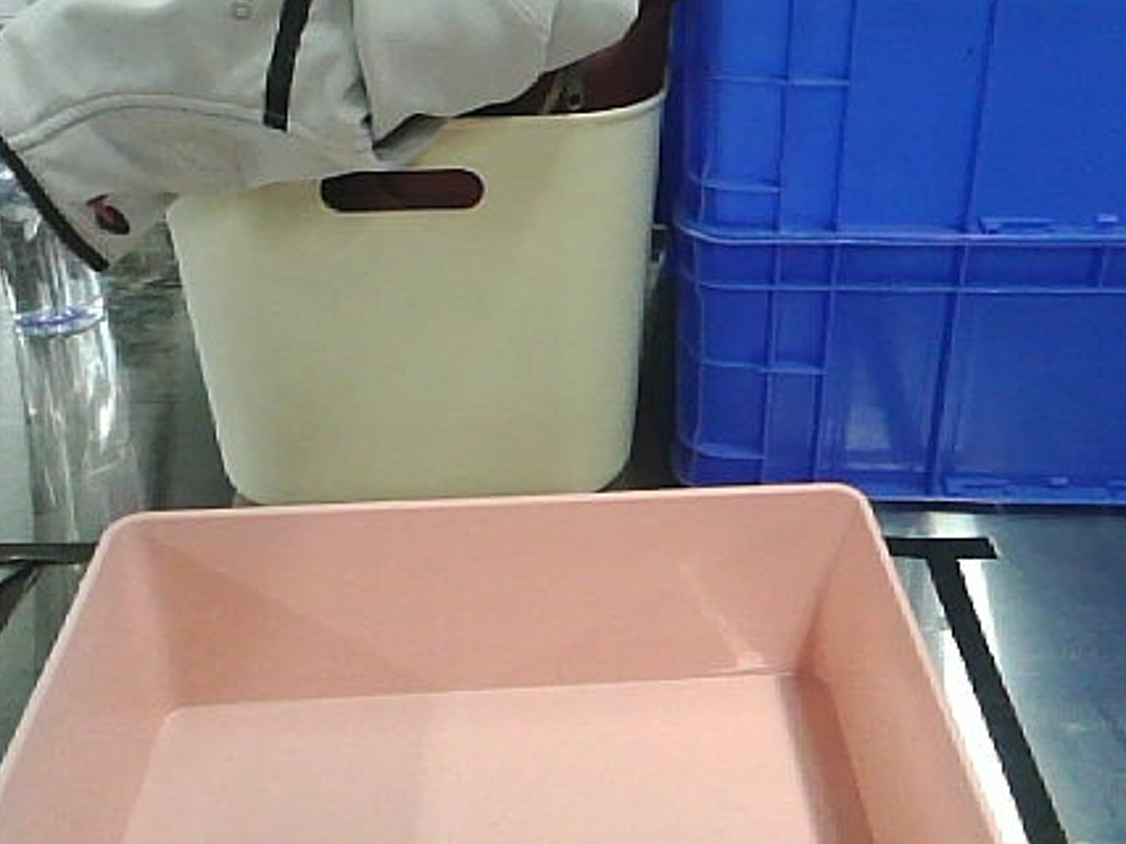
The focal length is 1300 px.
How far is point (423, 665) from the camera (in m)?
0.584
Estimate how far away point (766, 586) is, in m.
0.580
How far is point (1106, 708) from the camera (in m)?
0.589
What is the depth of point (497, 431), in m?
0.684
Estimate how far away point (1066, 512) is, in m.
0.717
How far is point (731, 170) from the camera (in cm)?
63.9
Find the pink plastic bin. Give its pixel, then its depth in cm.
(639, 708), 58.6 cm
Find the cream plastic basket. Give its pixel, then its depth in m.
(497, 349), 0.663 m
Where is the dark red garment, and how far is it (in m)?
(634, 72), 0.639 m
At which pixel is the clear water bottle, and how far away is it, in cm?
(46, 304), 89.0 cm
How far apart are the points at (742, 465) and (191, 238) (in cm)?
31.3
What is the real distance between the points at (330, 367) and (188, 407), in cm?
21.0
